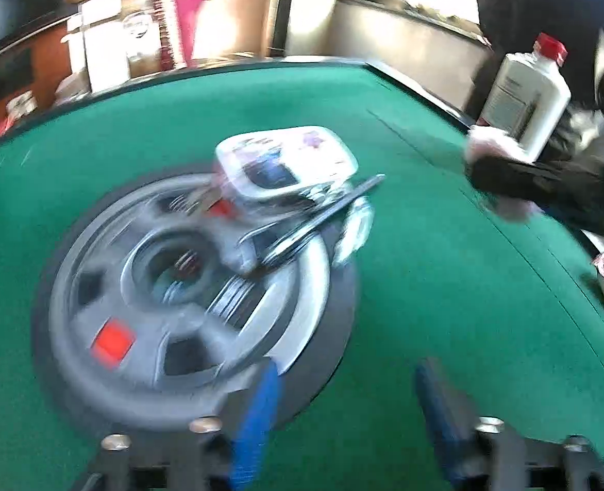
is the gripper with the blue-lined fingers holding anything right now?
no, nothing between the fingers

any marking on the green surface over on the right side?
thin dark lines

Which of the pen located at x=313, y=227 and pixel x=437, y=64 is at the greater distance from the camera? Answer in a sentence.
That would be pixel x=437, y=64.

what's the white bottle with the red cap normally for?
holding liquid

